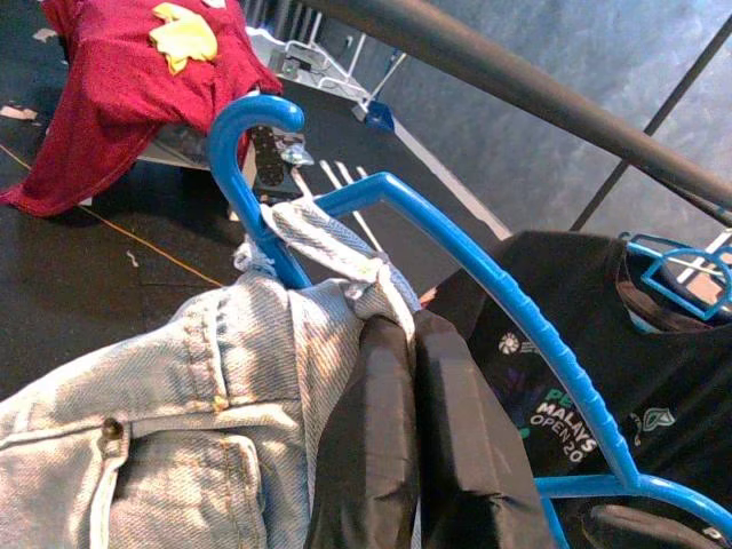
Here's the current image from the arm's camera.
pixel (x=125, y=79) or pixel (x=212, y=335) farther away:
pixel (x=125, y=79)
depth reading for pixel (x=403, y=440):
63 mm
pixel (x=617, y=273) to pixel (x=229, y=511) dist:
509 mm
